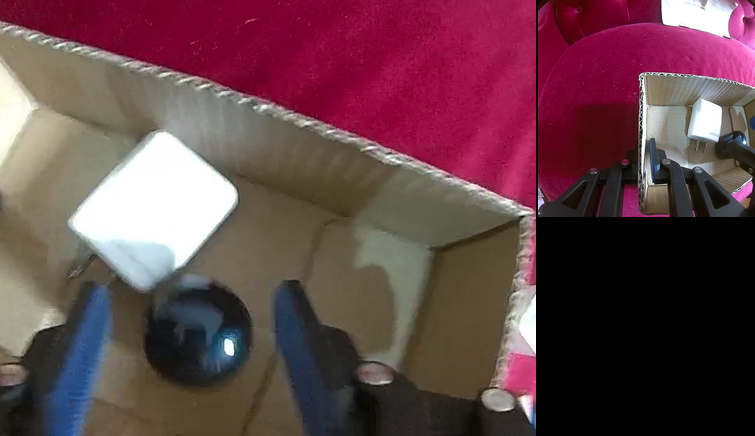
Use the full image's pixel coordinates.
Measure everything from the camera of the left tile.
(1) Estimate depth: the white charger seen at (155, 220). Say it as you would aloud.
Solution: One hundred fifty-one millimetres.
(2) the camera and the spot at pixel (20, 68) more than 200 millimetres apart? Yes or no?
Solution: No.
(3) Compute the depth of the spot at pixel (141, 126) in camera coordinates. Say it as you would aloud.
Solution: One hundred sixty-two millimetres.
